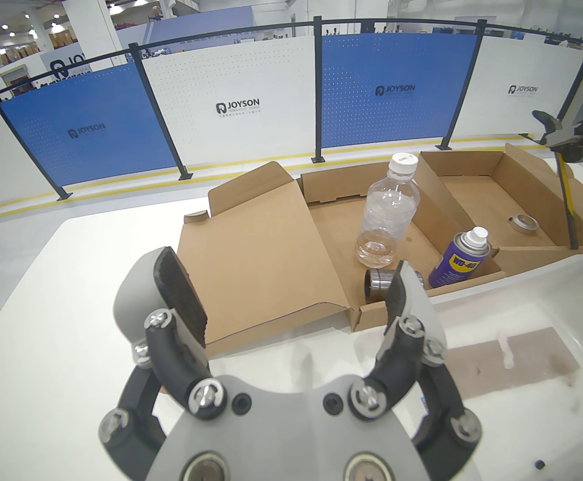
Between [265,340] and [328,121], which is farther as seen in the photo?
[328,121]

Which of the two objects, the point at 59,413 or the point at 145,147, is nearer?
the point at 59,413

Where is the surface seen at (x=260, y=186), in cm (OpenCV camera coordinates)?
(-5.4, -13.2, 46.0)

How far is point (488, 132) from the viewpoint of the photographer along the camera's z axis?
86.99 inches

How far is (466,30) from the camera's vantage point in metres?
1.632

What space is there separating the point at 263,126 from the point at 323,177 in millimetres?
1926

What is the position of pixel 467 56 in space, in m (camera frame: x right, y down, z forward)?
(1.589, -1.687, 1.712)

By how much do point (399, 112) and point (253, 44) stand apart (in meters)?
1.455

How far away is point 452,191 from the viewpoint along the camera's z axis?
1.626ft

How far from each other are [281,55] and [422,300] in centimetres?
226.0

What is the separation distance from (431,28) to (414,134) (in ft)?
2.878

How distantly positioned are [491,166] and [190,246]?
0.730 meters

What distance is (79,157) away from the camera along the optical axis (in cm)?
207.4

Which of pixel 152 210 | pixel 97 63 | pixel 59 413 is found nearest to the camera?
pixel 59 413

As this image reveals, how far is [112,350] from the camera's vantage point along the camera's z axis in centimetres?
31.1

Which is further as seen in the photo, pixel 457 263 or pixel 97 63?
pixel 97 63

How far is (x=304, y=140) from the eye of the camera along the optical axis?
7.212ft

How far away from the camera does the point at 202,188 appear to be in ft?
6.884

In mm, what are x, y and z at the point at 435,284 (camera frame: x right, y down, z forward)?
(224, 54, 323)

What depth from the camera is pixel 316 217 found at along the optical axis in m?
0.468

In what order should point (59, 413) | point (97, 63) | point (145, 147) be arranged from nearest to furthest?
1. point (59, 413)
2. point (97, 63)
3. point (145, 147)

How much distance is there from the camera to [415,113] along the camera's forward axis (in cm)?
206.9

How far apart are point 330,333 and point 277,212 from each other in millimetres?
226
